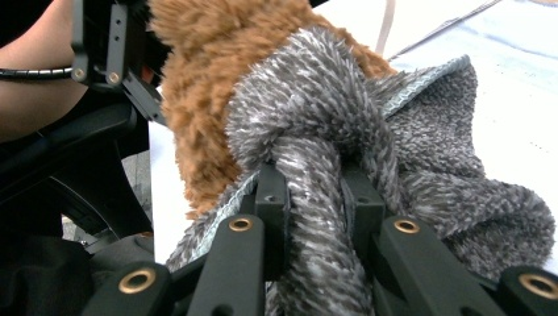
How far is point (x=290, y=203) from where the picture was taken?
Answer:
0.080 m.
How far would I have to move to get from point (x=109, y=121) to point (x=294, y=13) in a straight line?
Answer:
0.369 m.
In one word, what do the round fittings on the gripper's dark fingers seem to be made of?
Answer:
Metal
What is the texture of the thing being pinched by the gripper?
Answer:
It has a soft, shaggy pile that looks fuzzy.
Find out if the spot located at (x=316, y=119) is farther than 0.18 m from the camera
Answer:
No.
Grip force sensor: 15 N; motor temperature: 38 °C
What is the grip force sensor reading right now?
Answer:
It reads 15 N.
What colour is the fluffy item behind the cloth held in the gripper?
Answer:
It is a reddish brown.
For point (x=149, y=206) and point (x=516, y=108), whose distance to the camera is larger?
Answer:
Point (x=149, y=206).
